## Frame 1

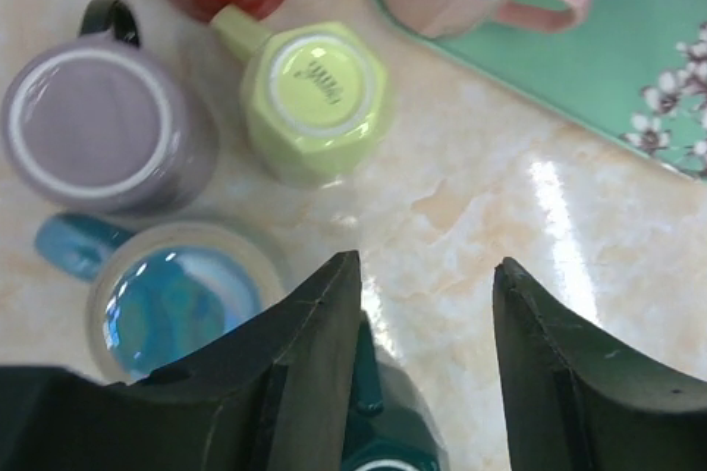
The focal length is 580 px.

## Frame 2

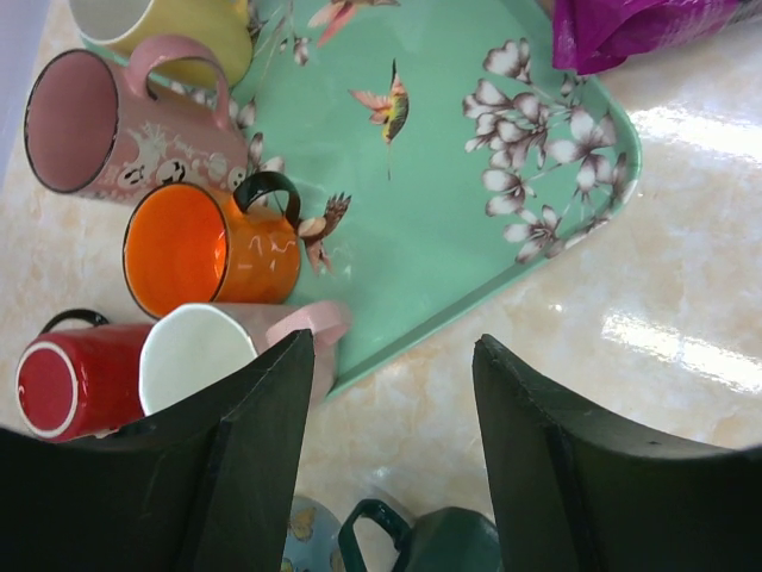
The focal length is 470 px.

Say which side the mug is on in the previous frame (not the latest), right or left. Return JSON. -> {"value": "left"}
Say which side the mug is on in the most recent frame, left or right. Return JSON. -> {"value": "left"}
